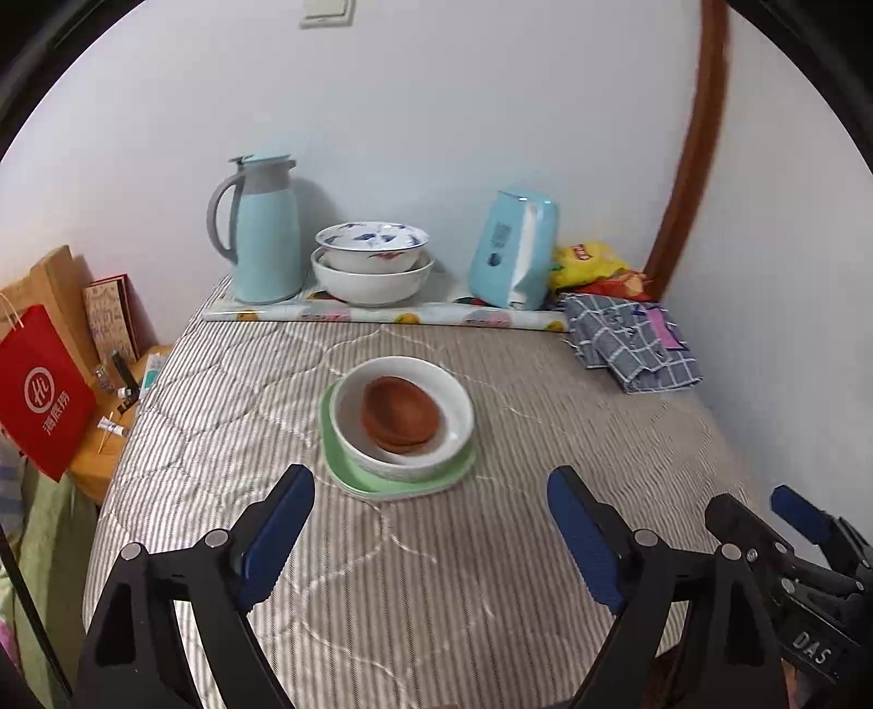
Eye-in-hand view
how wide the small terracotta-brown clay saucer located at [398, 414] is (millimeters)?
72

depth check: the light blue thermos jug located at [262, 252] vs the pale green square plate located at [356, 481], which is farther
light blue thermos jug

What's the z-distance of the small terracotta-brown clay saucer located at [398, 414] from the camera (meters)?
0.307

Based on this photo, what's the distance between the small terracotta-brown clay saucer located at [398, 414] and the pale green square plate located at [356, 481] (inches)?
2.9

